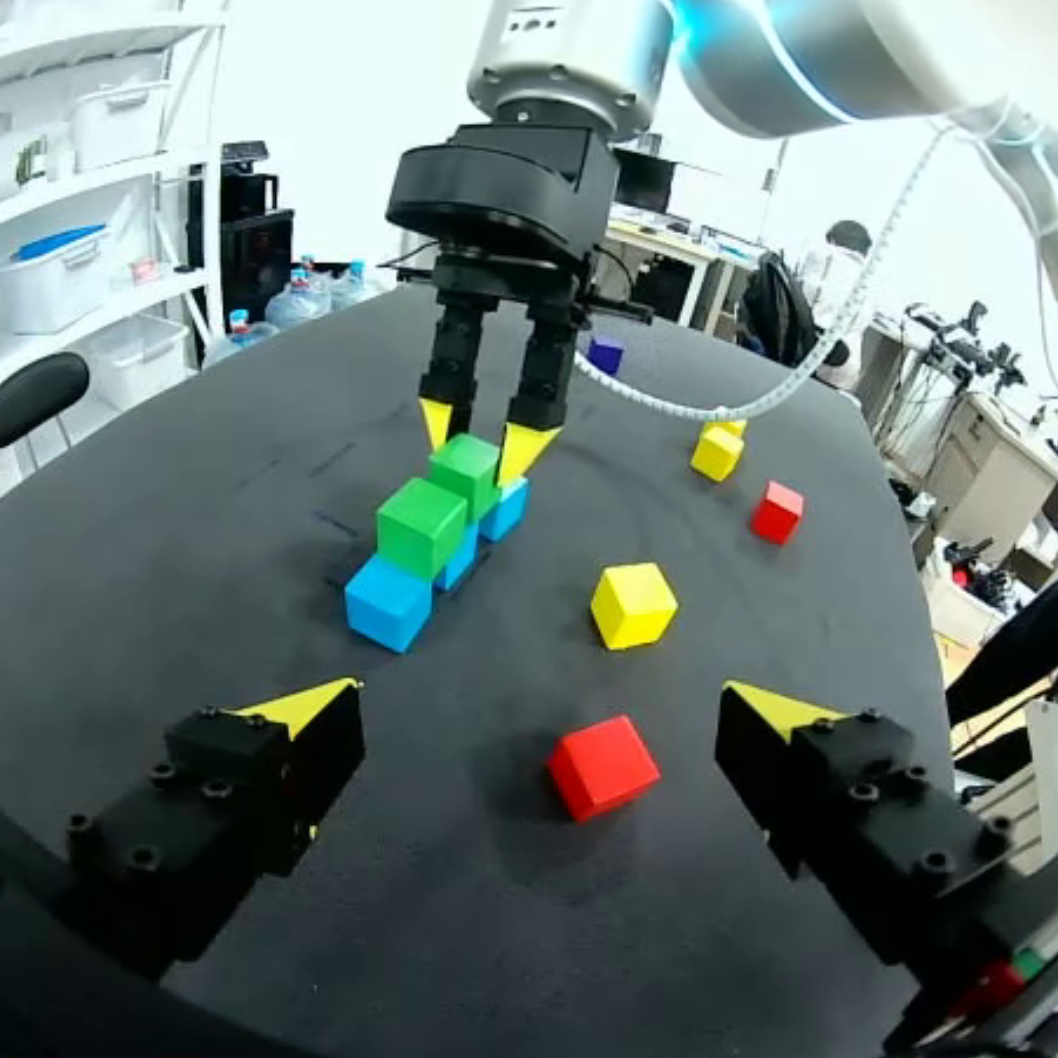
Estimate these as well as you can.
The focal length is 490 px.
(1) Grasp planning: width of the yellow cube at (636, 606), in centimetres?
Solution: 4.3 cm
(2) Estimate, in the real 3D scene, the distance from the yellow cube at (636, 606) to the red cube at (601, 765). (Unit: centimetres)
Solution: 8.4 cm
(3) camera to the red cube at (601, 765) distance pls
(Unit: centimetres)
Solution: 16.5 cm
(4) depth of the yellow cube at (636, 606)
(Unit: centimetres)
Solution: 22.9 cm
